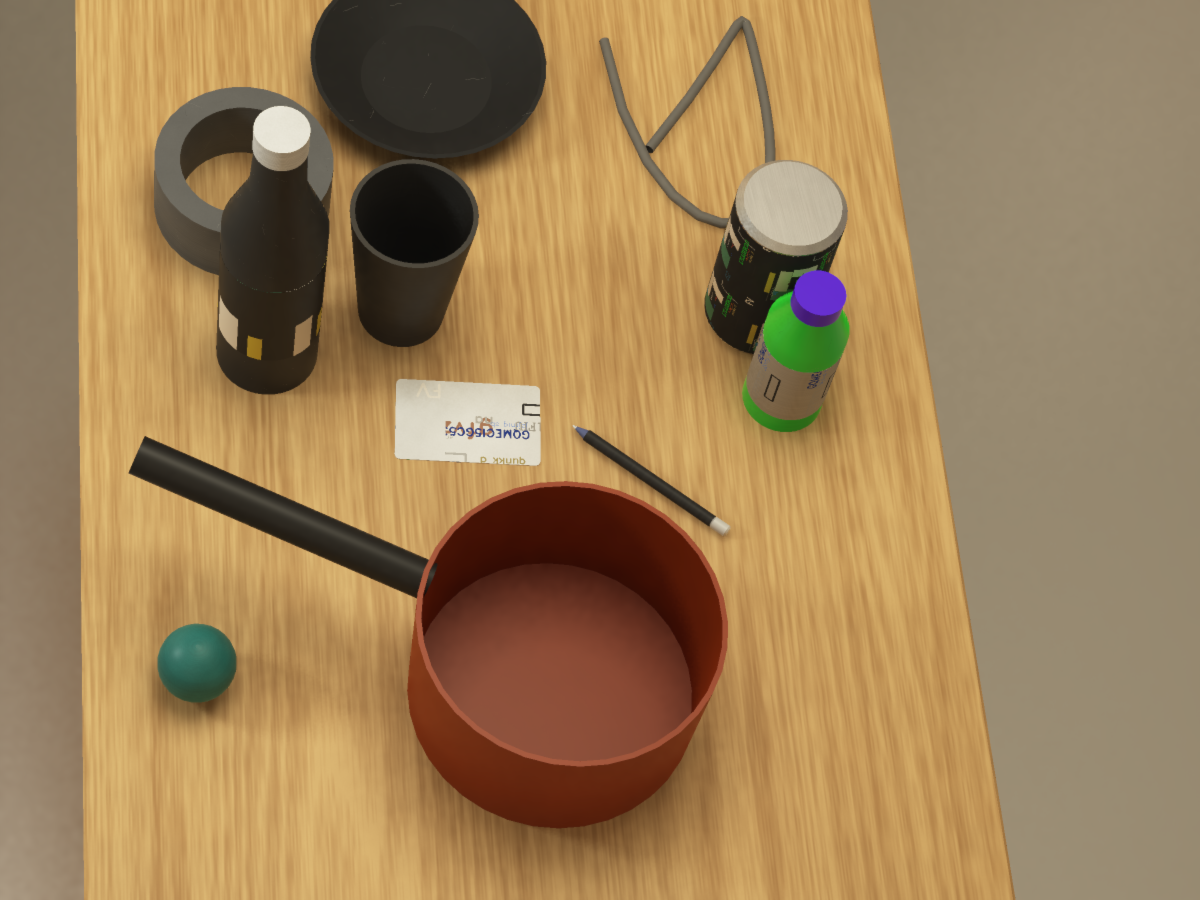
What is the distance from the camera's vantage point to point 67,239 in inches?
100.43

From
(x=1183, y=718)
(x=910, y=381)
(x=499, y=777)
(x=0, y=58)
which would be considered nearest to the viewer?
(x=499, y=777)

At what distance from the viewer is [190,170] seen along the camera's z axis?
184.6 cm

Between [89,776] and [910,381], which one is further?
[910,381]

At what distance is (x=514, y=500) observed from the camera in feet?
5.484

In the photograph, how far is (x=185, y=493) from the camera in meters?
1.620

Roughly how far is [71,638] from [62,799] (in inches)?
5.34

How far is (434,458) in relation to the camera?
177.5cm

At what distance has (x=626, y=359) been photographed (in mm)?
1826

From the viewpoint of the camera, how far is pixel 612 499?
167.7 cm

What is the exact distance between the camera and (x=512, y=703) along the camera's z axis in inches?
67.05

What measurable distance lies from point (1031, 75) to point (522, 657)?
1228 mm

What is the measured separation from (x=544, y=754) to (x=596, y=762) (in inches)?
4.00

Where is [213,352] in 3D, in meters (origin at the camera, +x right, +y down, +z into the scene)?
(-0.229, -0.058, 1.791)

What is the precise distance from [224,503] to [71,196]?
3.325 feet

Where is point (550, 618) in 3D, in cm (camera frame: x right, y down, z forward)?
(-2.8, 9.6, 173.2)

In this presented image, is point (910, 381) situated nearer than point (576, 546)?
No

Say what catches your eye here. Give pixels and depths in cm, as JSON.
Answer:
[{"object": "bottle", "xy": [272, 262], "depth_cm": 165.8}, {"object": "pot", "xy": [527, 635], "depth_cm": 172.5}]
